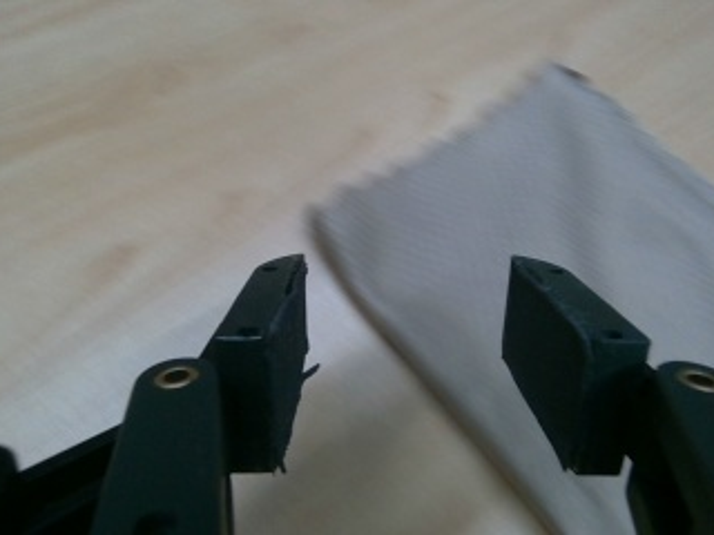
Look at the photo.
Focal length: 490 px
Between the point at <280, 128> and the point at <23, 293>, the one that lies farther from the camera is the point at <280, 128>.
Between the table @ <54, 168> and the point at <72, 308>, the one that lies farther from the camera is the table @ <54, 168>.
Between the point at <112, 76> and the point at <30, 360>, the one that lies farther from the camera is the point at <112, 76>.
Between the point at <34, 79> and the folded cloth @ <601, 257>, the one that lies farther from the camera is the point at <34, 79>.
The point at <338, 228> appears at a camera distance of 14.8 cm.
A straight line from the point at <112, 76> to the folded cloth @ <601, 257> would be 17.7 cm long.
